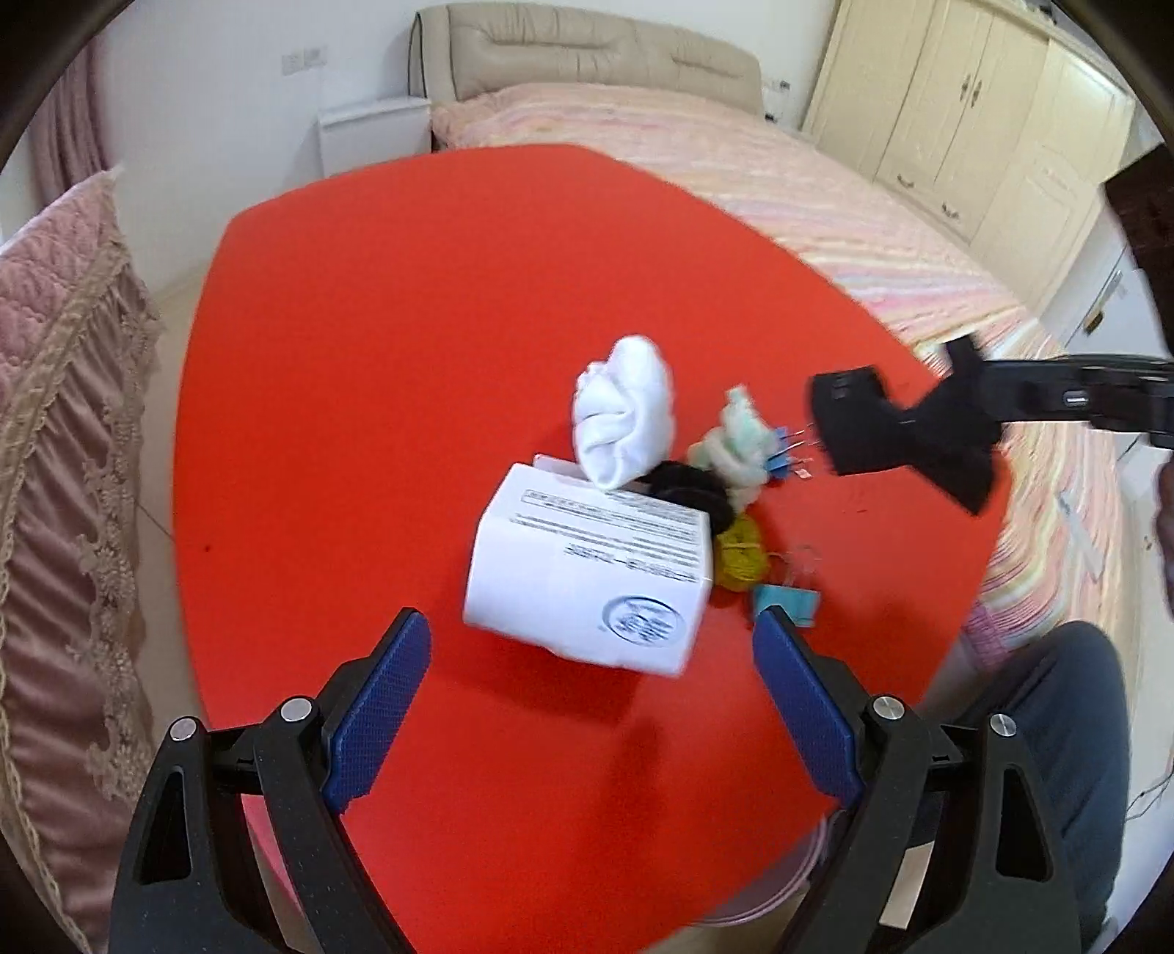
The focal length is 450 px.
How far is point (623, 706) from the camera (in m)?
0.140
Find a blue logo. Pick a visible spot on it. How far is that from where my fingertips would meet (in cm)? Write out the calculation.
Where the fingertips would meet: at (591, 615), depth ≈ 13.1 cm
Blue logo: at (642, 621), depth ≈ 12.0 cm
Ahead = object depth - fingertip depth = 12.0 - 13.1 = -1.1 cm
Right of the fingertips ≈ 1.4 cm
Down from the fingertips ≈ -0.1 cm
Distance = √(ahead² + right² + down²) = √((-1.1)² + 1.4² + (-0.1)²) = 1.8 cm
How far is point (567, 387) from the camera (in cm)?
21.9
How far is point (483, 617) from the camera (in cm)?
12.3
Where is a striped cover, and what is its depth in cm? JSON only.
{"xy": [841, 223], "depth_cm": 71.5}
